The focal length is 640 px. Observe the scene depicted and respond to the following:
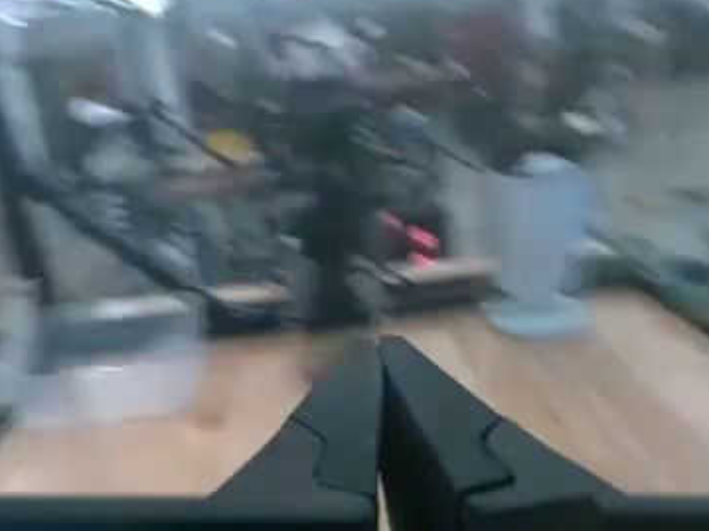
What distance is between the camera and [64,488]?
508mm

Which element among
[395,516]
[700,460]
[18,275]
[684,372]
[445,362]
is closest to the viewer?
[395,516]

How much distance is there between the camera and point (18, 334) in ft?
2.25

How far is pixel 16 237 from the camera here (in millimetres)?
722

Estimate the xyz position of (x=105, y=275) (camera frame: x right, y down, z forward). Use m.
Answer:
(-0.314, 0.012, 0.783)

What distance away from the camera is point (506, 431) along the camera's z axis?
75mm

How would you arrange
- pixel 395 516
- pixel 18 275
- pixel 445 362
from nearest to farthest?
pixel 395 516
pixel 445 362
pixel 18 275

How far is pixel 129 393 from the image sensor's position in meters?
0.65

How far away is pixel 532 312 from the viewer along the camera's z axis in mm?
726

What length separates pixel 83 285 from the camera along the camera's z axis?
30.55 inches

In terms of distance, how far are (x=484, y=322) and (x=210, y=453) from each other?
35.9 cm

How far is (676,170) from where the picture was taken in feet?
13.15

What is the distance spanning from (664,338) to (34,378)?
0.67 metres

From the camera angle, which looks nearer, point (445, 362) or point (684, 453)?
point (684, 453)

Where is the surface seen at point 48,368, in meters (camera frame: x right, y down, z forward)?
(-0.359, 0.120, 0.721)

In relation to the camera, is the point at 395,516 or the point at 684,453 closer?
the point at 395,516

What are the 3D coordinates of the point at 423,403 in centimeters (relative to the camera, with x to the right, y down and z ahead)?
(0.9, 1.8, 8.2)

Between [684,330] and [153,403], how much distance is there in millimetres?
548

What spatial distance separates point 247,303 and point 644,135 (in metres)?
3.81

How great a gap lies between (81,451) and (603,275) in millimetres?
633

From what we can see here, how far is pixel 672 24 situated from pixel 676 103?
45.1cm

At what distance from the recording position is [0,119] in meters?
0.69

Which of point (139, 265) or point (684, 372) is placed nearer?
point (684, 372)
